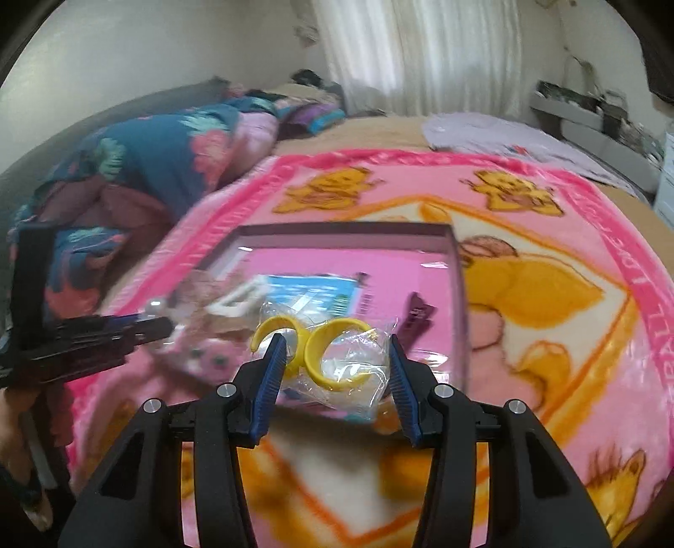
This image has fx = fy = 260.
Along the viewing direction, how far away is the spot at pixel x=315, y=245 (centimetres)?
34.2 cm
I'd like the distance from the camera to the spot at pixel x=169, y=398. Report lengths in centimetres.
19.1 cm
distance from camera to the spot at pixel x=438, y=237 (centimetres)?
28.3 cm
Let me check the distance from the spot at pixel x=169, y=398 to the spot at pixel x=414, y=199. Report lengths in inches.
17.4 in
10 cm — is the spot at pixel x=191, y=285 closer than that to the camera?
nope
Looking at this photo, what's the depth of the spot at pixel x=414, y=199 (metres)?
0.408 m
